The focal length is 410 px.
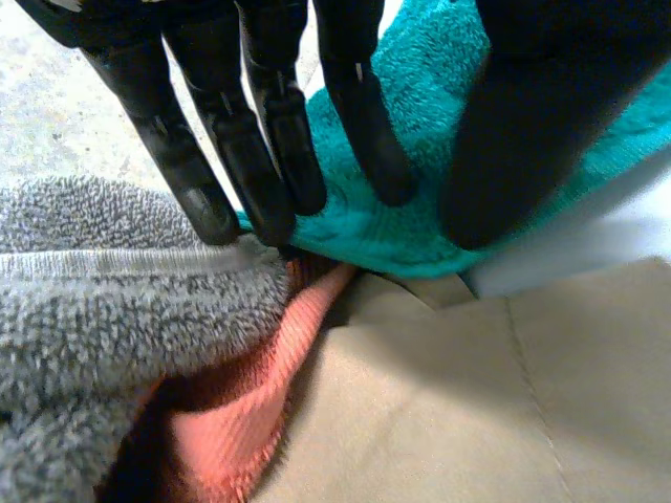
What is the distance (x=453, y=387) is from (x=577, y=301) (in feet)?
0.100

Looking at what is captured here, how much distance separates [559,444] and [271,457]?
68 millimetres

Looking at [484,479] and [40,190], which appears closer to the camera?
[484,479]

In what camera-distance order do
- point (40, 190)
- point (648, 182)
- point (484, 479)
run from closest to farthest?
1. point (484, 479)
2. point (648, 182)
3. point (40, 190)

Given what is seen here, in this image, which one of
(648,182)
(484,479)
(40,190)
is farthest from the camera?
(40,190)

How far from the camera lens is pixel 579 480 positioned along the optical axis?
0.066 m

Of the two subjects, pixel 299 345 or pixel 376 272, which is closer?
pixel 299 345

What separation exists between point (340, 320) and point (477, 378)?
0.185ft

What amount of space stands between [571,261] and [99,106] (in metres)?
0.491

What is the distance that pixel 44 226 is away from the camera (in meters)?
0.124

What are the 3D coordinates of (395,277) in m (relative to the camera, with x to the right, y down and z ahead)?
(0.020, 0.008, 0.143)

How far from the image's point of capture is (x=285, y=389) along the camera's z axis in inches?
4.31

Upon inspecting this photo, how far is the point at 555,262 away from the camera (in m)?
0.117

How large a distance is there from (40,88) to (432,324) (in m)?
0.493

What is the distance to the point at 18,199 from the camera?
0.415 feet

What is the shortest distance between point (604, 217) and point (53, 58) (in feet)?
1.706

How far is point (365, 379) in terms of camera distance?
103mm

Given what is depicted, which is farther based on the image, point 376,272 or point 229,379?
point 376,272

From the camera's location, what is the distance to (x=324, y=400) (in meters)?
0.106

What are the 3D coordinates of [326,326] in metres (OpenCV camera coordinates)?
(-0.003, 0.023, 0.133)

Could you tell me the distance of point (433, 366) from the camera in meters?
0.094

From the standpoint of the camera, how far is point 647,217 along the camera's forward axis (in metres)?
0.104

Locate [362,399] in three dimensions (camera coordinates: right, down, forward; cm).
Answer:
(0.6, 3.5, 10.0)
